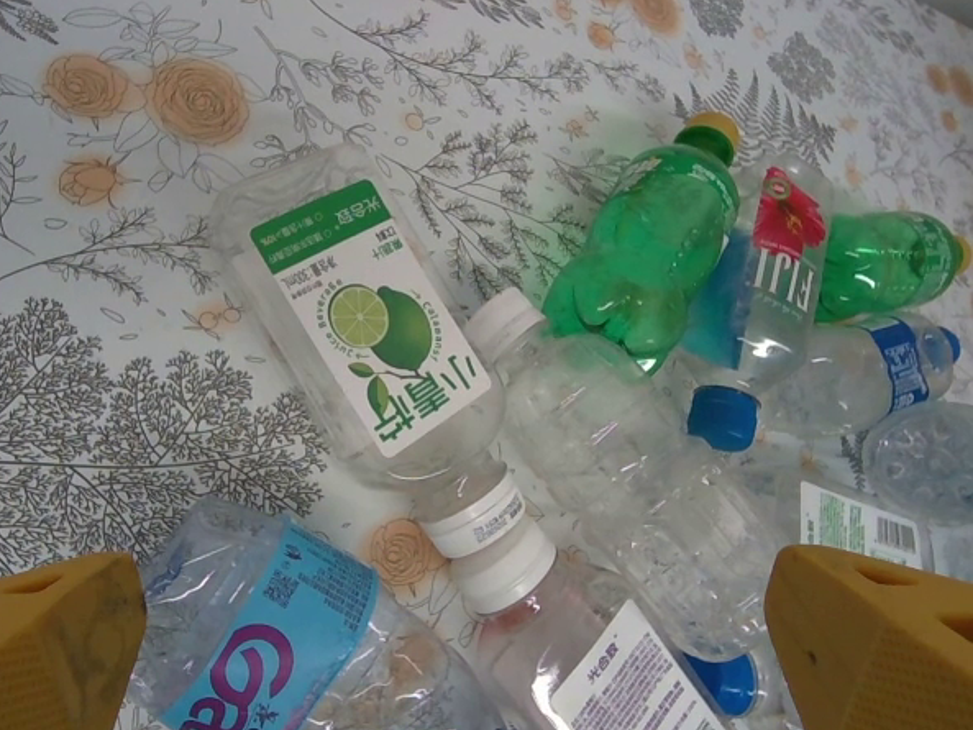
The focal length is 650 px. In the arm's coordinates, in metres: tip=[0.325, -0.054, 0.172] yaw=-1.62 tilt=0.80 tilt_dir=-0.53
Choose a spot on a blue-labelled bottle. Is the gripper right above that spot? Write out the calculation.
Blue-labelled bottle: at (278, 635)
Spot straight below the gripper: (289, 543)
Error right in the image ≈ -0.004 m
Error up in the image ≈ -0.025 m
Image right, in the arm's axes = (cos(yaw), sin(yaw)) = (cos(-1.62), sin(-1.62)) = (-0.049, -0.999)
Image up, in the arm's axes = (-sin(yaw), cos(yaw)) = (0.999, -0.049)
Move = error right · image right + error up · image up = -0.004 · (-0.049, -0.999) + (-0.025) · (0.999, -0.049) = (-0.025, 0.005) m
New position = tip + move = (0.325, -0.054) + (-0.025, 0.005) = (0.300, -0.049) m
Length of the move = √((-0.025)² + 0.005²) = 0.025 m
Lined up (within 0.02 m)? 0.025 ≥ 0.02, so no
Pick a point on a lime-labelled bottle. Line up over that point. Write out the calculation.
Lime-labelled bottle: at (374, 335)
Spot straight below the gripper: (289, 543)
Error right in the image ≈ 0.029 m
Error up in the image ≈ 0.071 m
Image right, in the arm's axes = (cos(yaw), sin(yaw)) = (cos(-1.62), sin(-1.62)) = (-0.049, -0.999)
Image up, in the arm's axes = (-sin(yaw), cos(yaw)) = (0.999, -0.049)
Move = error right · image right + error up · image up = 0.029 · (-0.049, -0.999) + 0.071 · (0.999, -0.049) = (0.070, -0.032) m
New position = tip + move = (0.325, -0.054) + (0.070, -0.032) = (0.395, -0.086) m
Length of the move = √(0.070² + (-0.032)²) = 0.077 m
Lined up before the move (within 0.02 m)? 0.077 ≥ 0.02, so no
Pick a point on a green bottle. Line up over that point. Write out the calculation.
Green bottle: at (647, 250)
Spot straight below the gripper: (289, 543)
Error right in the image ≈ 0.149 m
Error up in the image ≈ 0.117 m
Image right, in the arm's axes = (cos(yaw), sin(yaw)) = (cos(-1.62), sin(-1.62)) = (-0.049, -0.999)
Image up, in the arm's axes = (-sin(yaw), cos(yaw)) = (0.999, -0.049)
Move = error right · image right + error up · image up = 0.149 · (-0.049, -0.999) + 0.117 · (0.999, -0.049) = (0.110, -0.155) m
New position = tip + move = (0.325, -0.054) + (0.110, -0.155) = (0.435, -0.209) m
Length of the move = √(0.110² + (-0.155)²) = 0.190 m
Lined up before the move (within 0.02 m)? 0.190 ≥ 0.02, so no
